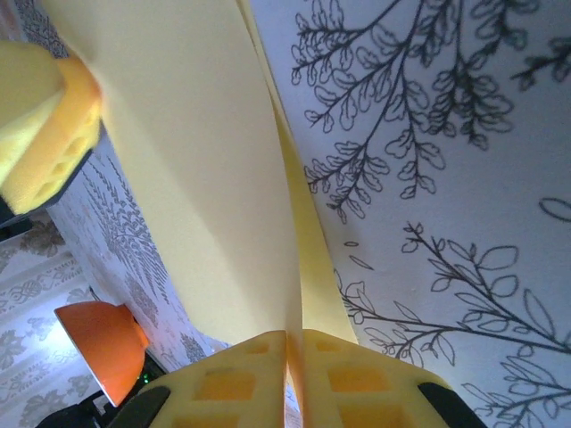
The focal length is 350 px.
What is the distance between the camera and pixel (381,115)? 5.4 cm, roughly.
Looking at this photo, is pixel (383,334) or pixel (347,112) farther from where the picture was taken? Pixel (383,334), I'd say.
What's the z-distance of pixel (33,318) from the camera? Somewhere near 59.7 cm.
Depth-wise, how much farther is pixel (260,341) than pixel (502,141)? It's 3.9 cm farther away.
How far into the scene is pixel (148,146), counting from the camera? Maybe 12.0 cm.
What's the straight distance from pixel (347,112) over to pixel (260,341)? It comes to 5.5 cm.
